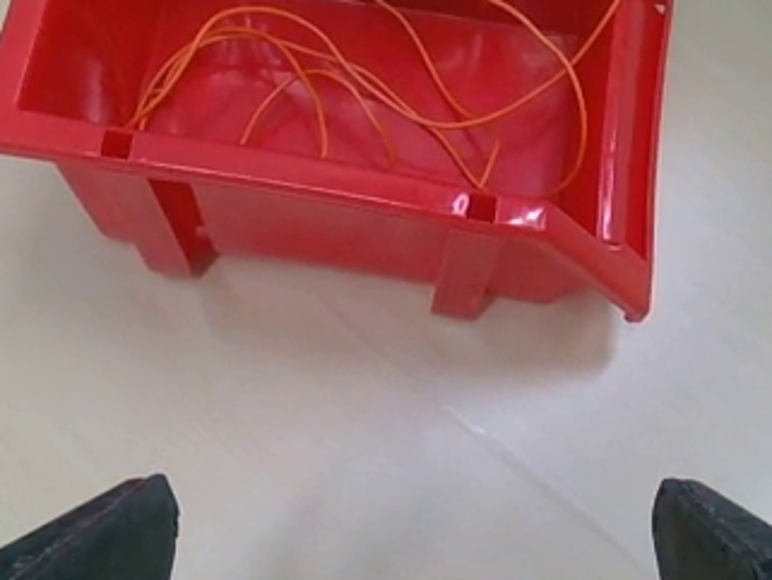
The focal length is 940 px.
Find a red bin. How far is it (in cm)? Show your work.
Pixel: (104, 30)
Edge pixels: (2, 26), (667, 65)
Span in the image = sqrt((667 - 2)**2 + (65 - 26)**2) = 666 px
Real span ~ 18.8 cm
Depth = focal length * real span / span in the image = 940 * 18.8 / 666 = 26.5 cm
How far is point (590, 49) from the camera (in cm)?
29.2
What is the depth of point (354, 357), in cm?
29.6
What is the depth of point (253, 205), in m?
0.248
